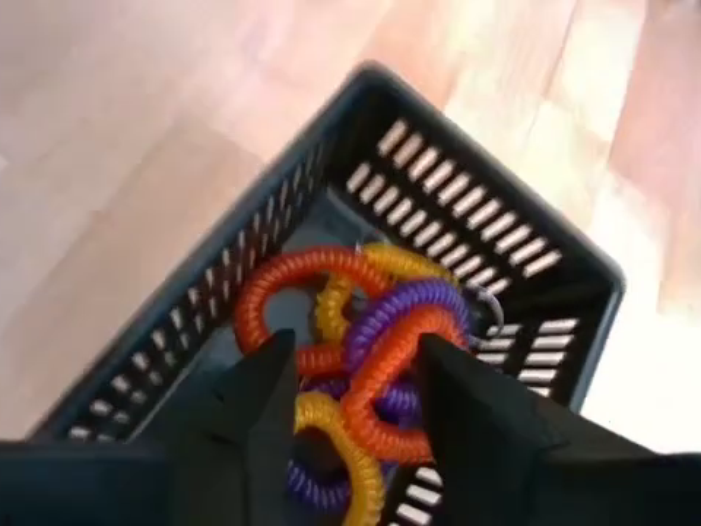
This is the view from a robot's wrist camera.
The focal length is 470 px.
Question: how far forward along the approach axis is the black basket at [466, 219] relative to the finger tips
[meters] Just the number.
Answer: 0.07

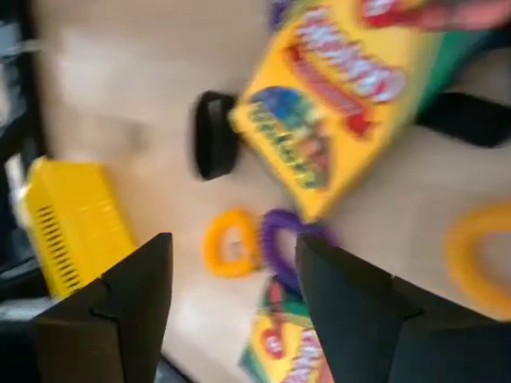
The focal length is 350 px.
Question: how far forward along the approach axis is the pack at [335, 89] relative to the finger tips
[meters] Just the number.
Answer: 0.05

